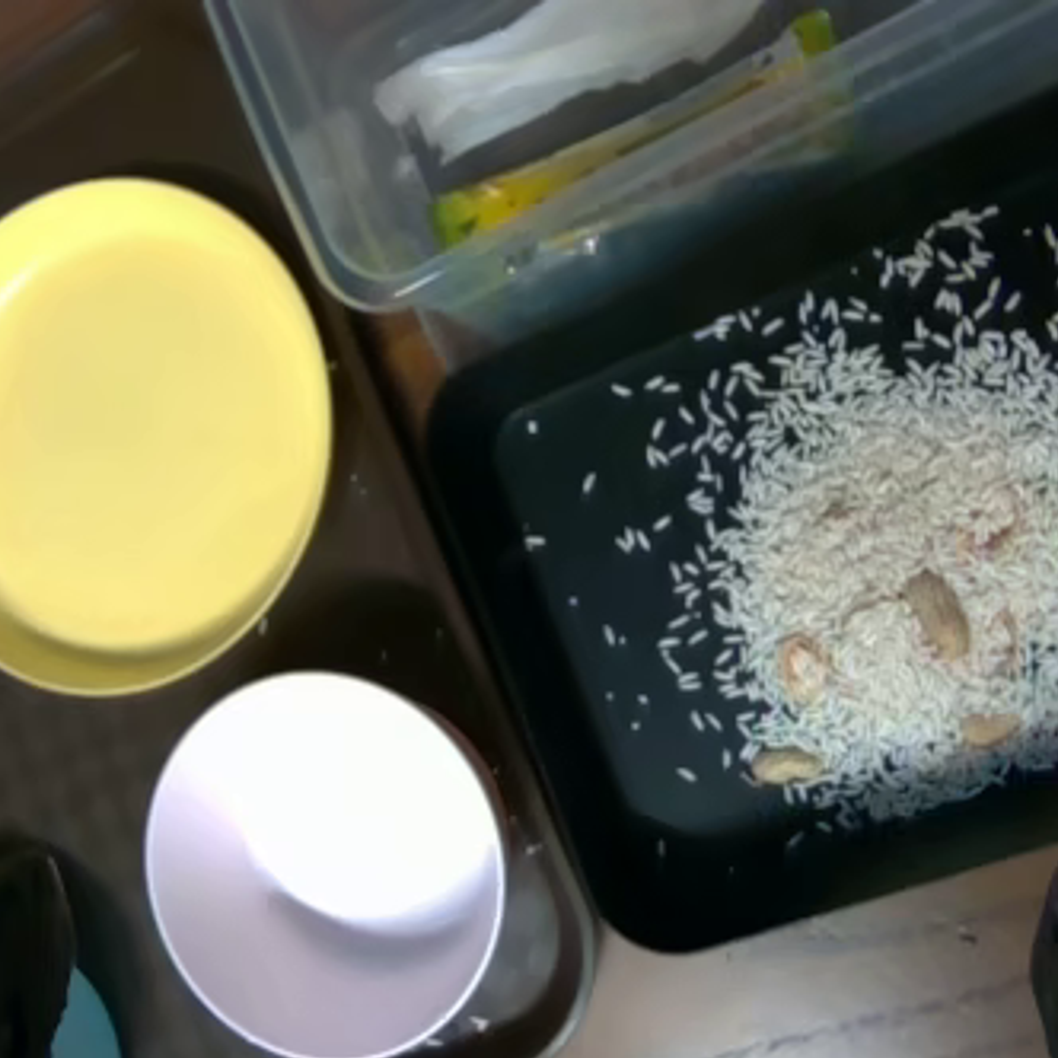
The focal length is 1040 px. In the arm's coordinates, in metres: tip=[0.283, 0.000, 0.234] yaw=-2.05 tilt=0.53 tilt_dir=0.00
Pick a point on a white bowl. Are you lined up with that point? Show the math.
White bowl: pixel (326, 849)
Going straight down, the gripper lands at: (742, 709)
Error right in the picture ≈ -0.142 m
Error up in the picture ≈ -0.052 m
Picture right, in the arm's axes = (cos(yaw), sin(yaw)) = (cos(-2.05), sin(-2.05)) = (-0.461, -0.887)
Picture up, in the arm's axes = (-sin(yaw), cos(yaw)) = (0.887, -0.461)
Move = error right · picture right + error up · picture up = -0.142 · (-0.461, -0.887) + (-0.052) · (0.887, -0.461) = (0.019, 0.150) m
Target = tip + move = (0.283, 0.000) + (0.019, 0.150) = (0.302, 0.150) m
Length of the move = √(0.019² + 0.150²) = 0.151 m
Lined up (within 0.02 m)? 0.151 ≥ 0.02, so no
